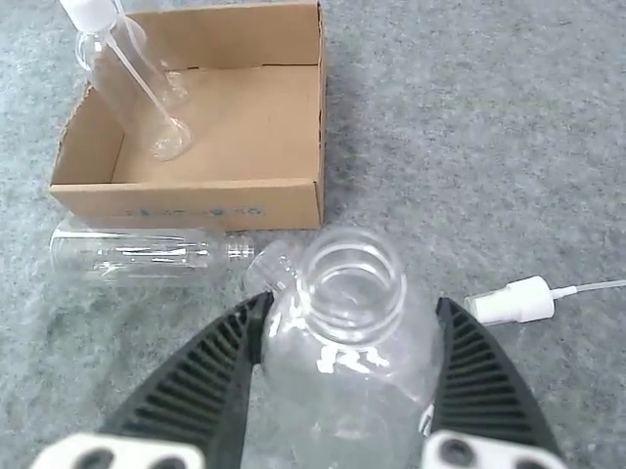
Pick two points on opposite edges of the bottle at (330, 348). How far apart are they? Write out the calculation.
Real span ≈ 4.6 cm
Opposite edges: (262, 348), (442, 348)
Span in pixels = 442 - 262 = 180 px
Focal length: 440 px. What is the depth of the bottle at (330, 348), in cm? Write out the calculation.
Distance = focal length * real span / span in pixels = 440 * 4.6 / 180 = 11.2 cm
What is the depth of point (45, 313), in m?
0.282
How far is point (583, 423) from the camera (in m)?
0.237
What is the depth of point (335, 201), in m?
0.316
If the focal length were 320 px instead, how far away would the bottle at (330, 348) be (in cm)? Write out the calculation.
Distance = focal length * real span / span in pixels = 320 * 4.6 / 180 = 8.2 cm
